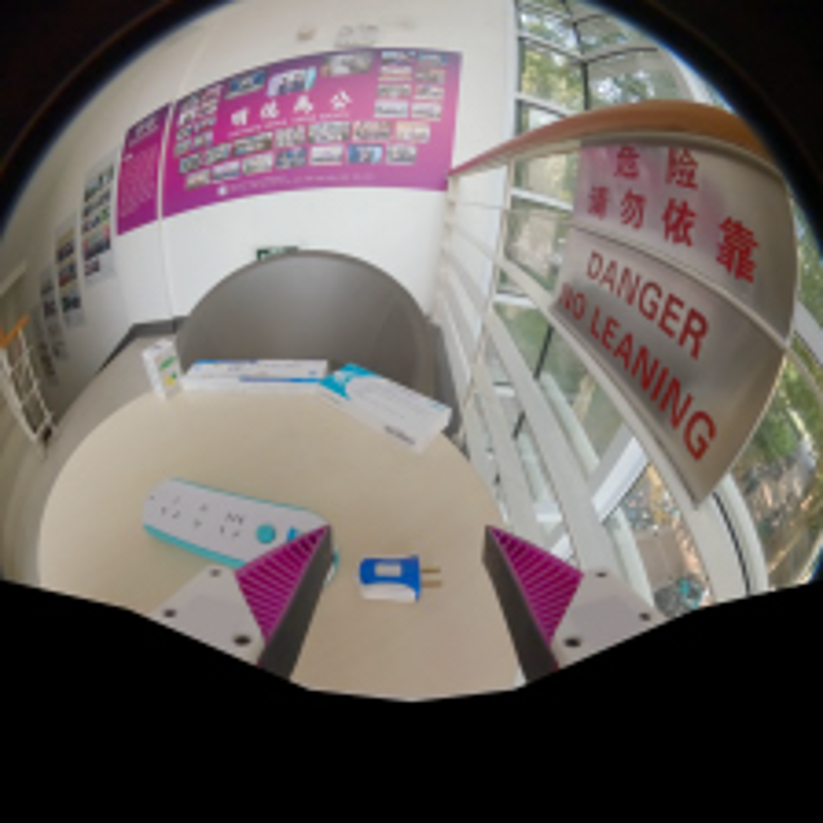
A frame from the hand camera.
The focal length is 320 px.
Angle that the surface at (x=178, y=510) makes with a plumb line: 89°
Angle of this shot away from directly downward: 52°
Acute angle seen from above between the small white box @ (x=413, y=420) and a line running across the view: 32°
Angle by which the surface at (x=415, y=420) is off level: 7°
